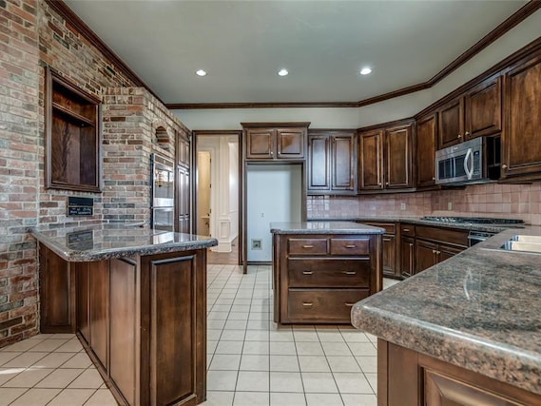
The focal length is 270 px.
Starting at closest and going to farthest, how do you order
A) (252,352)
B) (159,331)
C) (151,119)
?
(159,331) → (252,352) → (151,119)

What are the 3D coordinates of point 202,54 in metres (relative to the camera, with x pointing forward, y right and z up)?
(3.21, -0.82, 1.80)

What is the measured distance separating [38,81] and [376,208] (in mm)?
4615

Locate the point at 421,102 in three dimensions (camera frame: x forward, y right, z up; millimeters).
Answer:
(4111, 2302, 1538)

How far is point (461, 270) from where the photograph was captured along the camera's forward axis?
84cm

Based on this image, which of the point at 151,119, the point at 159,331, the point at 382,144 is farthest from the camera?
the point at 382,144

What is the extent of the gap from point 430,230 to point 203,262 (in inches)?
109

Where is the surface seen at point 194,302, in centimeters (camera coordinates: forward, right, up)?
(148, -43, -56)

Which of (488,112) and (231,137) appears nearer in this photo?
(488,112)

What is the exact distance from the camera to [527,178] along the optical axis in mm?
2310

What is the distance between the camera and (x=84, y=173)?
2812 millimetres

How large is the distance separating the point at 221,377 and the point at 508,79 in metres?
3.46

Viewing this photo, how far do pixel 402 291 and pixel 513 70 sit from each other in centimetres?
293

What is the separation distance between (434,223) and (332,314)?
1.60 m

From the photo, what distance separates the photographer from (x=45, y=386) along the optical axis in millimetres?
1635

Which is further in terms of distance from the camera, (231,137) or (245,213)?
(231,137)

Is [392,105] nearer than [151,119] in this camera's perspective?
No

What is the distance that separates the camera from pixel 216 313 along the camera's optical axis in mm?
2791

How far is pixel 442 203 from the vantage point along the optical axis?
3.78 metres

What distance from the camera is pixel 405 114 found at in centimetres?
427

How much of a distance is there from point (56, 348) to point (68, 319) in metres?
0.26

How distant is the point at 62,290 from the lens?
7.44 feet

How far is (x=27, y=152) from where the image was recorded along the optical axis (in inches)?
83.2
